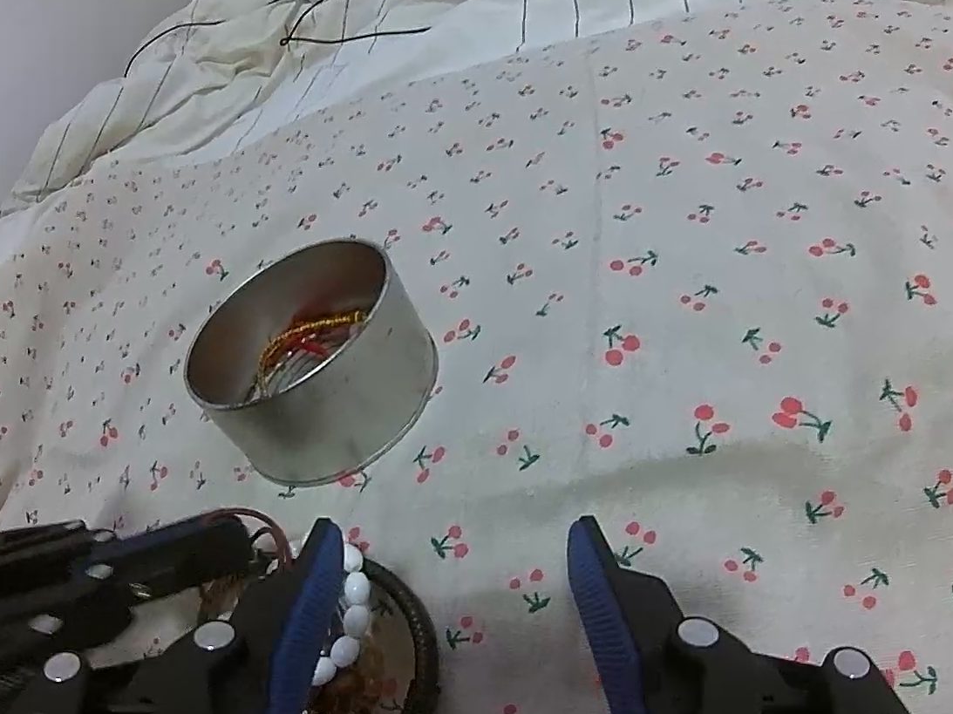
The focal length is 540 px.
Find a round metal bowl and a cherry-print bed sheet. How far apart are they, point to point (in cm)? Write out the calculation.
Round metal bowl: pixel (330, 416), depth ~ 18.6 cm
Cherry-print bed sheet: pixel (785, 289), depth ~ 16.0 cm
Gap across the image ~ 16.6 cm
Depth gap = 18.6 - 16.0 = 2.6 cm
Total distance = sqrt(gap across the image**2 + depth gap**2) = sqrt(16.6**2 + 2.6**2) = 16.8 cm
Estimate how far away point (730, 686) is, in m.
0.063
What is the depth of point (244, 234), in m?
0.345
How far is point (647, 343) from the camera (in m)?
0.175
